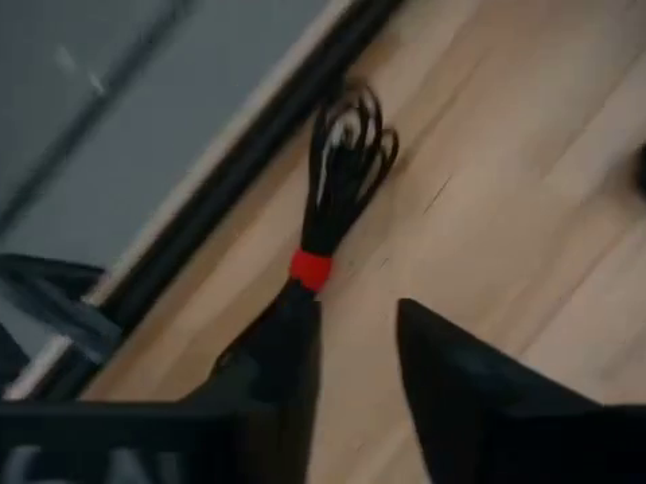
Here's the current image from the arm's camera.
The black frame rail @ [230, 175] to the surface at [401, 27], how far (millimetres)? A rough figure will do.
Approx. 133 mm.

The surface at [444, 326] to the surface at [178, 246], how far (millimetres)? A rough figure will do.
Approx. 200 mm.

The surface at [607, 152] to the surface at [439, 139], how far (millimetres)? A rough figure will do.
Approx. 84 mm.

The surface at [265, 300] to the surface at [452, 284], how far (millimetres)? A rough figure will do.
Approx. 103 mm.

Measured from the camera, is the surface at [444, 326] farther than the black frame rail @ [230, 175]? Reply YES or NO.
NO.

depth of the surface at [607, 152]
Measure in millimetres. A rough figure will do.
Approx. 219 mm.

